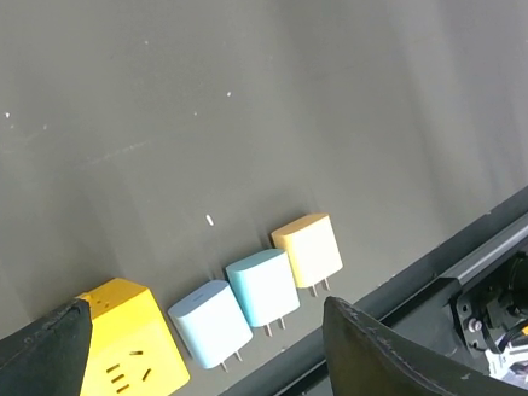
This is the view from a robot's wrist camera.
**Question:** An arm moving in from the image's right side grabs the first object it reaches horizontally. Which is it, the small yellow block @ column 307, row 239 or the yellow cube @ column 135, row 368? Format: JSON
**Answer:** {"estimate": "the small yellow block"}

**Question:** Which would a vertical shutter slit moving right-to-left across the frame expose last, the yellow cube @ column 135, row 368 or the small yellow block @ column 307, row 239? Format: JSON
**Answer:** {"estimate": "the yellow cube"}

